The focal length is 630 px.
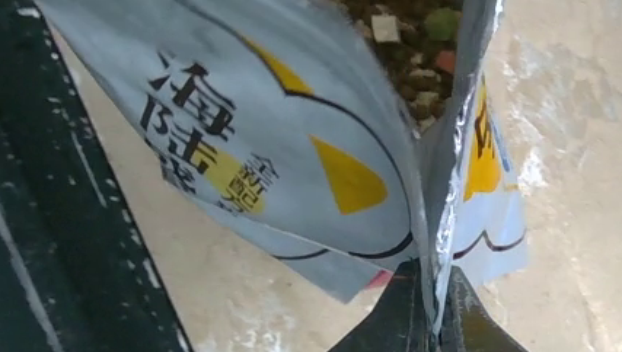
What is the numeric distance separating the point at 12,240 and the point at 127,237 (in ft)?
0.195

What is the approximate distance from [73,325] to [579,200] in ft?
1.048

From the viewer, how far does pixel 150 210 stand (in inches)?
15.78

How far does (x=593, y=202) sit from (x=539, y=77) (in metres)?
0.093

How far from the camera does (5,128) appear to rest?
1.319ft

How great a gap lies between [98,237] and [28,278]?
4.2cm

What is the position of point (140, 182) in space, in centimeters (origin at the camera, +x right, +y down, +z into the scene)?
(-9.8, 0.4, 40.2)

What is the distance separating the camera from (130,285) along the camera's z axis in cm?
39.4

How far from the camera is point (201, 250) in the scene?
1.306 ft

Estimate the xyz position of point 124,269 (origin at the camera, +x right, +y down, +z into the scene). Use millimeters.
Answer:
(-106, 55, 395)

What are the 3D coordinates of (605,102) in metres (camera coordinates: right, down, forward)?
(0.202, -0.052, 0.409)

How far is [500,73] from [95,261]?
27.5 cm

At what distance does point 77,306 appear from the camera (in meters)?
0.391

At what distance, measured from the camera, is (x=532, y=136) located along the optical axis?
0.406 m

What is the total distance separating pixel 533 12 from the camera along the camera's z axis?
415mm

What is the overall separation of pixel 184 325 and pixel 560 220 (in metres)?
0.246

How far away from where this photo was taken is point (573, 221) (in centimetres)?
40.0

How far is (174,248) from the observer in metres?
0.398
